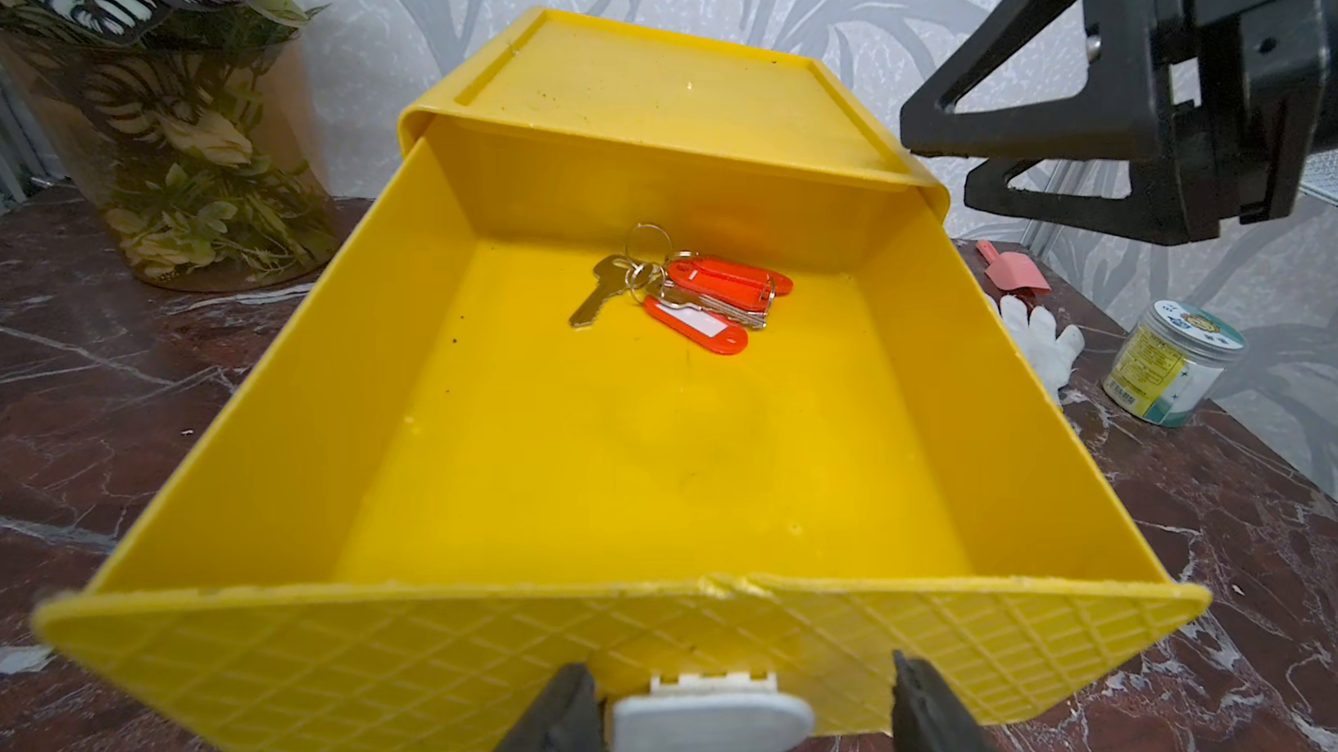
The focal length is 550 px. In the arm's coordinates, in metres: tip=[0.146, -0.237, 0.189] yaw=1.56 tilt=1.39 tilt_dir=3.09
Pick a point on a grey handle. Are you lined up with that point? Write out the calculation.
Grey handle: at (709, 727)
Going straight down, the gripper lands at: (736, 707)
Error right in the image ≈ -0.004 m
Error up in the image ≈ -0.001 m
Image right, in the arm's axes = (cos(yaw), sin(yaw)) = (cos(1.56), sin(1.56)) = (0.011, 1.000)
Image up, in the arm's axes = (-sin(yaw), cos(yaw)) = (-1.000, 0.011)
Move = error right × image right + error up × image up = -0.004 × (0.011, 1.000) + (-0.001) × (-1.000, 0.011) = (0.001, -0.004) m
Target = tip + move = (0.146, -0.237) + (0.001, -0.004) = (0.147, -0.241) m
Length of the move = √(0.001² + (-0.004)²) = 0.004 m
Lined up (within 0.02 m)? 0.004 < 0.02, so yes
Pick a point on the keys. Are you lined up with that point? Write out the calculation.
Keys: at (692, 292)
Going straight down, the gripper lands at: (736, 707)
Error right in the image ≈ -0.017 m
Error up in the image ≈ 0.164 m
Image right, in the arm's axes = (cos(yaw), sin(yaw)) = (cos(1.56), sin(1.56)) = (0.011, 1.000)
Image up, in the arm's axes = (-sin(yaw), cos(yaw)) = (-1.000, 0.011)
Move = error right × image right + error up × image up = -0.017 × (0.011, 1.000) + 0.164 × (-1.000, 0.011) = (-0.164, -0.015) m
Target = tip + move = (0.146, -0.237) + (-0.164, -0.015) = (-0.018, -0.252) m
Length of the move = √((-0.164)² + (-0.015)²) = 0.165 m
Lined up (within 0.02 m)? 0.165 ≥ 0.02, so no
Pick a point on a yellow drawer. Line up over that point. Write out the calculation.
Yellow drawer: at (557, 654)
Going straight down, the gripper lands at: (736, 707)
Error right in the image ≈ -0.033 m
Error up in the image ≈ 0.003 m
Image right, in the arm's axes = (cos(yaw), sin(yaw)) = (cos(1.56), sin(1.56)) = (0.011, 1.000)
Image up, in the arm's axes = (-sin(yaw), cos(yaw)) = (-1.000, 0.011)
Move = error right × image right + error up × image up = -0.033 × (0.011, 1.000) + 0.003 × (-1.000, 0.011) = (-0.003, -0.033) m
Target = tip + move = (0.146, -0.237) + (-0.003, -0.033) = (0.143, -0.270) m
Length of the move = √((-0.003)² + (-0.033)²) = 0.033 m
Lined up to begin with (within 0.02 m)? 0.033 ≥ 0.02, so no
